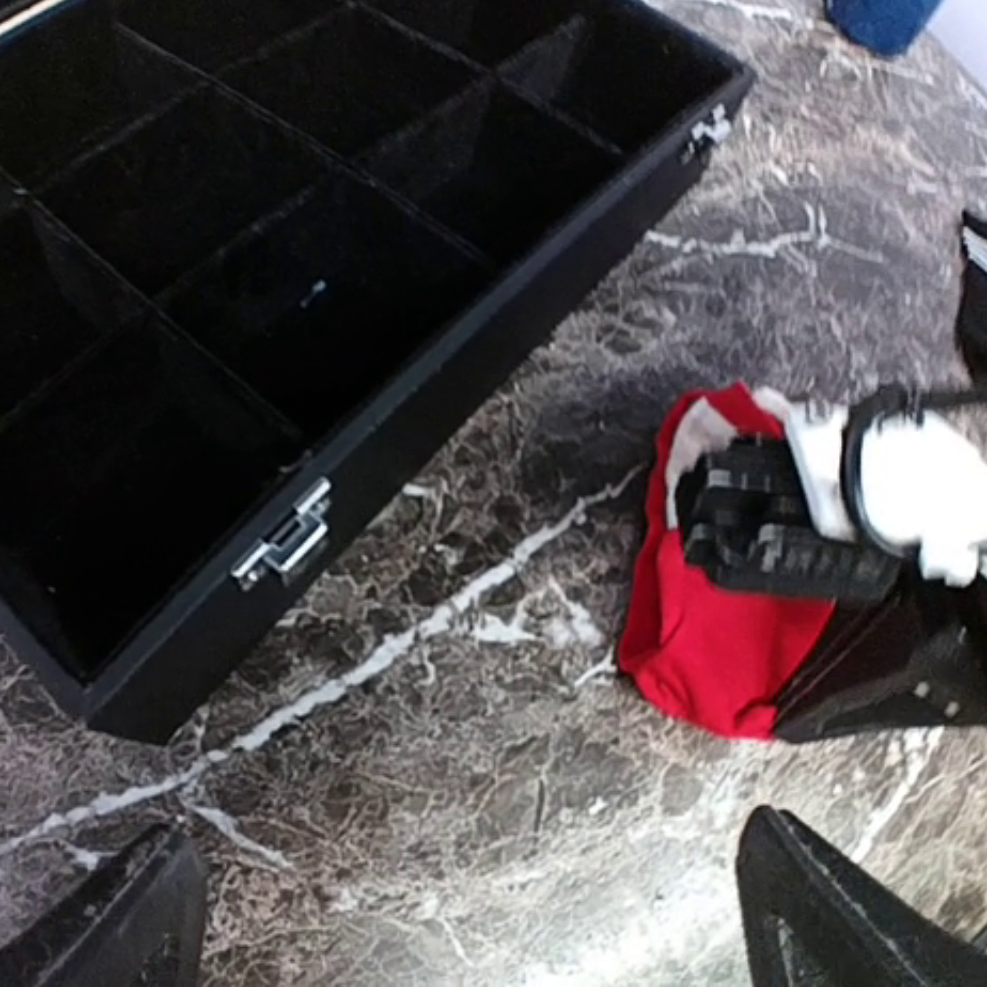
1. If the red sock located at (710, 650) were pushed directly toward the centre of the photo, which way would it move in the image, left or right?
Left
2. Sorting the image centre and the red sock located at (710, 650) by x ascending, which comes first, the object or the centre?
The centre
